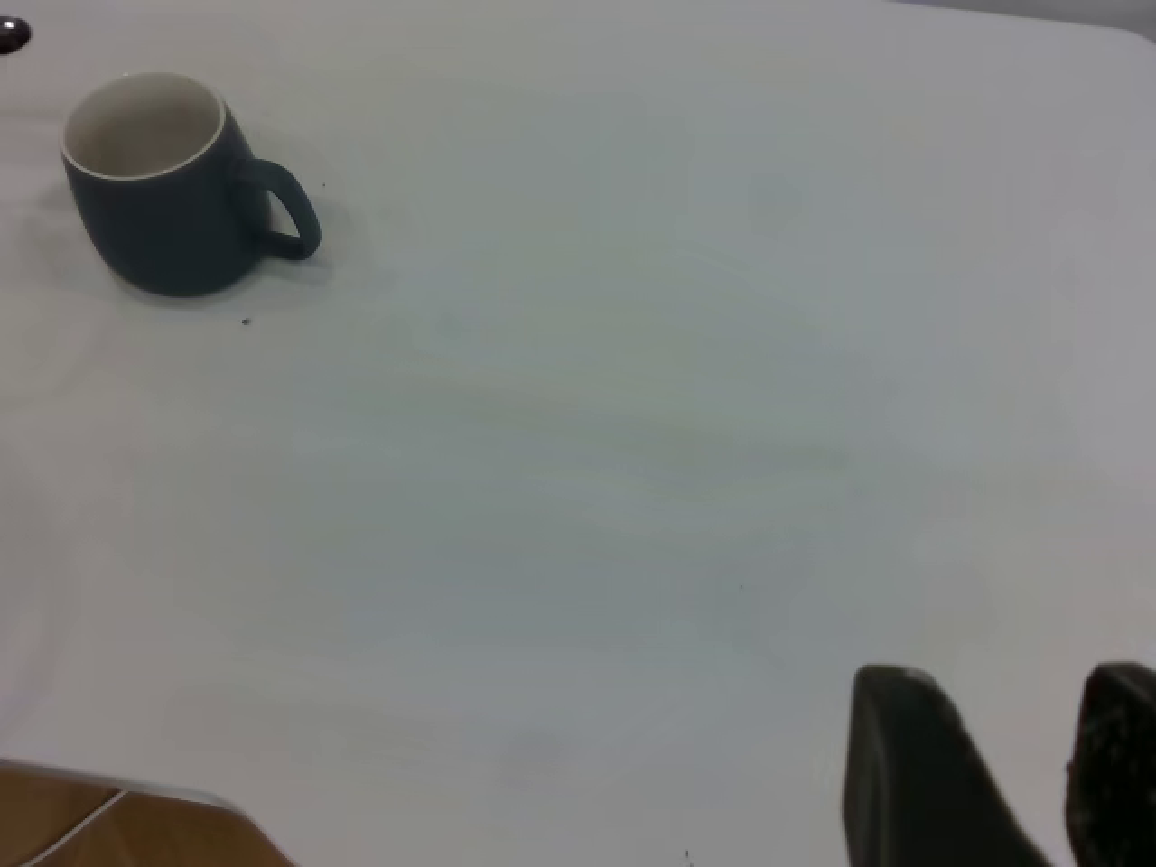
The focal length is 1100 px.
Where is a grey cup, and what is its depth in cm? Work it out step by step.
Position in the image: (165, 179)
Edges: (145, 74), (225, 287)
Apparent span = √((225 - 145)² + (287 - 74)²) = 228 px
True span ≈ 10.8 cm
Distance from the camera = focal length × true span / apparent span = 1100 × 10.8 / 228 = 52.1 cm
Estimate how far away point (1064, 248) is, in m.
0.597
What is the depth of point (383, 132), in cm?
64.4
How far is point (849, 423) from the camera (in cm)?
54.1
